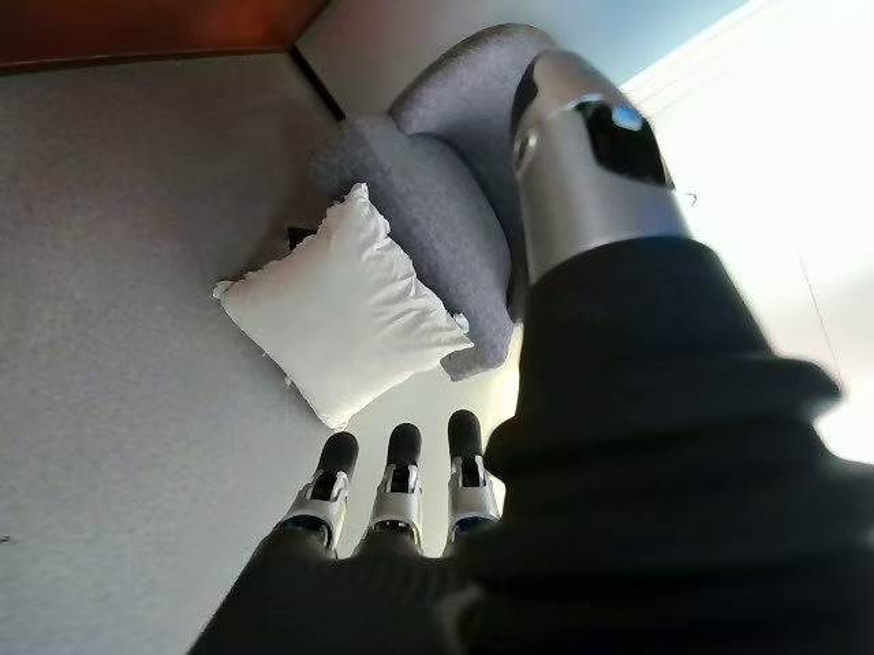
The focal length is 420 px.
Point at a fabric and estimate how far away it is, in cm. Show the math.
Position in the image: (342, 313)
Endpoints: (296, 248), (390, 388)
Span in the image = sqrt((390 - 296)^2 + (388 - 248)^2) = 169 px
Real span ≈ 32.7 cm
Distance from the camera = focal length * real span / span in the image = 420 * 32.7 / 169 = 81.3 cm
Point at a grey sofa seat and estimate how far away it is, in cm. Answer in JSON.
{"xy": [432, 157], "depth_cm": 101.1}
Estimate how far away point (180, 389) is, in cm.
72.3
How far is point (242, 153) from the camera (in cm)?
104.3
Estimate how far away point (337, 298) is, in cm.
76.9
